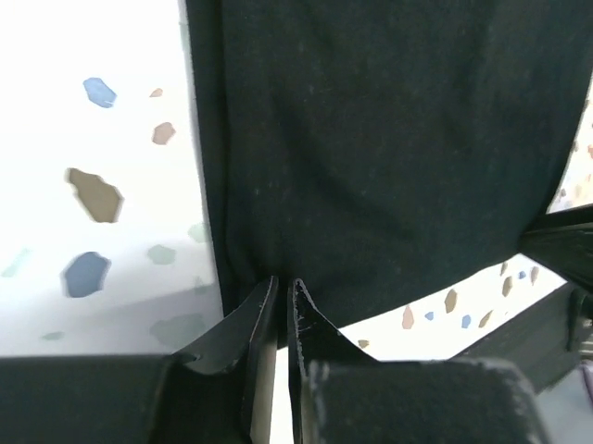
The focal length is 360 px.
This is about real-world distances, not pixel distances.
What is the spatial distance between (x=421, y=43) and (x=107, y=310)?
17.2 cm

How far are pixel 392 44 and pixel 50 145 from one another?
13.7cm

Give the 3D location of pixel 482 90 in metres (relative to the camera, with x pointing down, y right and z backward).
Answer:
(-0.075, 0.100, -0.199)

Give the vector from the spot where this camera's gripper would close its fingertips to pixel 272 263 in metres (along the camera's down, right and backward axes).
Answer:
(-0.009, -0.004, -0.001)

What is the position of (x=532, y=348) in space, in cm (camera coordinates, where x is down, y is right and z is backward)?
(11.3, 21.0, -32.6)

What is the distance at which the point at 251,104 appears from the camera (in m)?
0.129

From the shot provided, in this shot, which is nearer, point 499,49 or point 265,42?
point 265,42

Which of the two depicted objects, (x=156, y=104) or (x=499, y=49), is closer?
(x=156, y=104)

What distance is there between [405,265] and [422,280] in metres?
0.022

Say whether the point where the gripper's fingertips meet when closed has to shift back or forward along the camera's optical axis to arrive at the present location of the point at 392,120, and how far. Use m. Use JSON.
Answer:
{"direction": "forward", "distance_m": 0.022}

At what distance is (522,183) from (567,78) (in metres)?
0.079

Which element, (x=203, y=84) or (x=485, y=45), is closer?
(x=203, y=84)

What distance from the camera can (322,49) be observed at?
0.460ft

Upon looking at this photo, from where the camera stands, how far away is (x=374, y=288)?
0.189 meters

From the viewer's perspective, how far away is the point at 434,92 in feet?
0.590

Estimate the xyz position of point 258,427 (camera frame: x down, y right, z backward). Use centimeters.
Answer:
(3.8, -0.8, -6.7)

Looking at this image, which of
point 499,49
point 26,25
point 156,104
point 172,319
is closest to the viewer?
point 26,25

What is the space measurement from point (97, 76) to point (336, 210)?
0.102 meters

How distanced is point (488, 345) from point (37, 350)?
291mm

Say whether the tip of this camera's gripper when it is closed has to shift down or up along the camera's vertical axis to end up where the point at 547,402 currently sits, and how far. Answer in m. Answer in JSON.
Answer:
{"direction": "down", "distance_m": 0.168}

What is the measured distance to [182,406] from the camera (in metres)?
0.034

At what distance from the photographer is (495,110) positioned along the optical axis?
20.9cm

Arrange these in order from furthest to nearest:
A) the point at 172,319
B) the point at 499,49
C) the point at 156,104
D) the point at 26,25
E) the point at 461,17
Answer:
the point at 499,49
the point at 461,17
the point at 172,319
the point at 156,104
the point at 26,25

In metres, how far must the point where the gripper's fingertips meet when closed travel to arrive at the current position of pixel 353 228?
0.045

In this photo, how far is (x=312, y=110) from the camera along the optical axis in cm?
14.5

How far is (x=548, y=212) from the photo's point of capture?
27.0 cm

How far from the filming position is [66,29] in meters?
0.096
